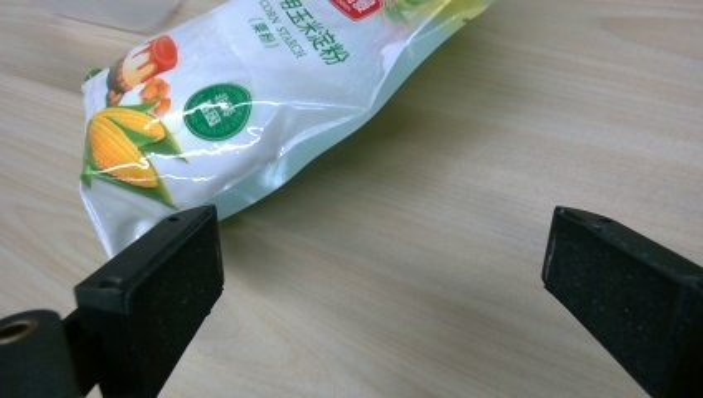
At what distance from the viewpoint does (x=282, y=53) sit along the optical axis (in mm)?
151

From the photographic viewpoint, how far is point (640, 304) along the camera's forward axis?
0.068m

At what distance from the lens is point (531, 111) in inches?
6.35

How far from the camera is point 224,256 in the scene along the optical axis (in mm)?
176

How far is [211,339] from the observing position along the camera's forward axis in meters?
0.165

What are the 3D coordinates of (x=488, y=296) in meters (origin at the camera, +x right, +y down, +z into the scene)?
(0.055, 0.038, 0.143)

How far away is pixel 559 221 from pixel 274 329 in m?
0.122

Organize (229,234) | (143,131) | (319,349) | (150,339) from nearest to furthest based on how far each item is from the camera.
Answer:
(150,339) < (143,131) < (319,349) < (229,234)

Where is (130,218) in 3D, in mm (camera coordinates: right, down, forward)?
(-81, 7, 132)

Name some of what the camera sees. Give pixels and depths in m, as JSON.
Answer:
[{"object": "packet", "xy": [251, 92], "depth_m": 0.134}]

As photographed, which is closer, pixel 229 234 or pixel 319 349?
pixel 319 349

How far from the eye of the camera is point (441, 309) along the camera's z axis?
0.145 metres

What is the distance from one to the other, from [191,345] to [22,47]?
0.922ft

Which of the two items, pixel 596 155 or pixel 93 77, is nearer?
pixel 596 155

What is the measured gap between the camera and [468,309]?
14.3 cm

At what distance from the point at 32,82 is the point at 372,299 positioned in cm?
29.2

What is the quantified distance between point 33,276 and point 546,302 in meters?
0.263

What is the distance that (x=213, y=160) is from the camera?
130mm
